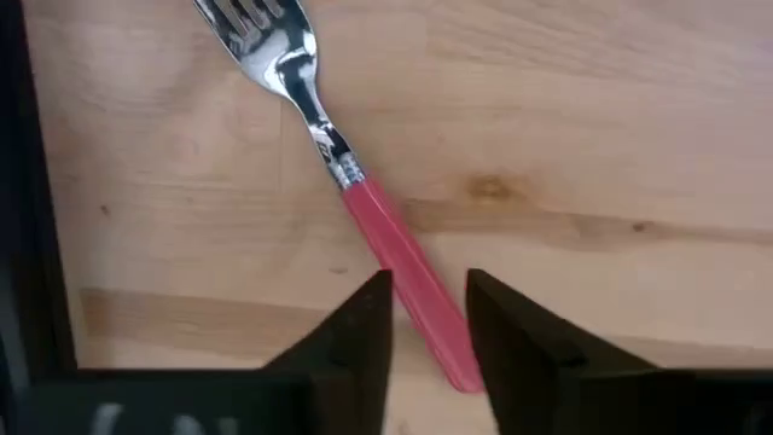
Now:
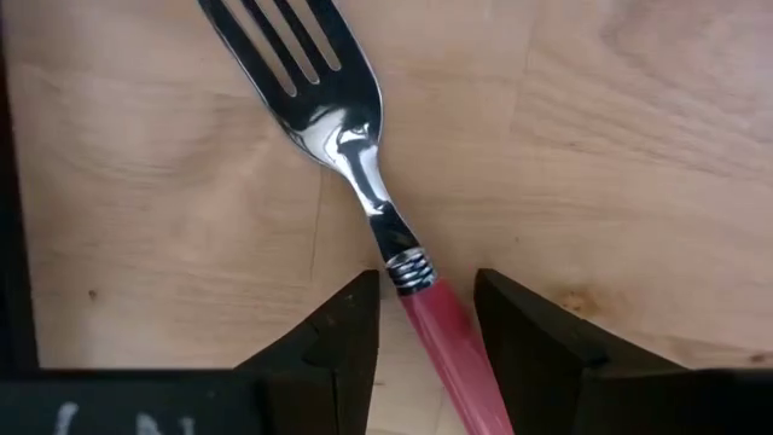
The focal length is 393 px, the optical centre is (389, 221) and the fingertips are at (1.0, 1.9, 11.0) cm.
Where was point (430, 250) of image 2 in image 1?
[360, 153]
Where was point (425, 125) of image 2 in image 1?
[352, 49]
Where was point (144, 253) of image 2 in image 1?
[145, 171]
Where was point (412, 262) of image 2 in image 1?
[347, 164]
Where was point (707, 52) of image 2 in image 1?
out of view
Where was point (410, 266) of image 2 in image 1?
[345, 167]
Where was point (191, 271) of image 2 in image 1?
[185, 183]
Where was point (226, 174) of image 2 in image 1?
[207, 101]
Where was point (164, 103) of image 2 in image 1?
[152, 43]
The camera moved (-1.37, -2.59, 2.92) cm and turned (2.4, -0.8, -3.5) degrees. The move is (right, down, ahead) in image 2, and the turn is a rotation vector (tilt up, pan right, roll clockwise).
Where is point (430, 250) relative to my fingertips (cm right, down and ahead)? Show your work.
Match in image 1: (360, 153)
Lens distortion: small
With the camera's turn undone = (360, 153) rotated by (-2.4, 0.8, 3.5) degrees = (369, 168)
Disparity in y = 168 - 250 = -82 px
Pixels from centre = 168 - 221 = -53 px
Depth = (focal length * move down - pixels from centre * move ahead) / disparity = (393 * (-2.59) - (-53) * 2.92) / (-82) = (-1017.87 - (-154.76)) / (-82) = -863.11 / (-82) = 10.5 cm
Right of the camera = (x - centre x) * depth / focal length = (430 - 389) * 10.5 / 393 = 1.1 cm
Down from the camera = (y - centre y) * depth / focal length = (250 - 221) * 10.5 / 393 = 0.8 cm
Offset = (right, down, depth) - fingertips = (1.1, 0.8, 10.5) - (1.0, 1.9, 11.0) = (0.1, -1.1, -0.5) cm
Between the fingers? maybe
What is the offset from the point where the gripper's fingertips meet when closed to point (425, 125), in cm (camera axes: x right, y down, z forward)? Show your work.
Match in image 1: (352, 49)
Lens distortion: small
With the camera's turn undone = (352, 49) rotated by (-2.4, 0.8, 3.5) degrees = (368, 67)
Disparity in y = 67 - 125 = -58 px
Pixels from centre = 67 - 221 = -154 px
Depth = (focal length * move down - pixels from centre * move ahead) / disparity = (393 * (-2.59) - (-154) * 2.92) / (-58) = (-1017.87 - (-449.68)) / (-58) = -568.19 / (-58) = 9.8 cm
Right of the camera = (x - centre x) * depth / focal length = (425 - 389) * 9.8 / 393 = 0.9 cm
Down from the camera = (y - centre y) * depth / focal length = (125 - 221) * 9.8 / 393 = -2.4 cm
Offset = (right, down, depth) - fingertips = (0.9, -2.4, 9.8) - (1.0, 1.9, 11.0) = (-0.1, -4.3, -1.2) cm
Between the fingers? no
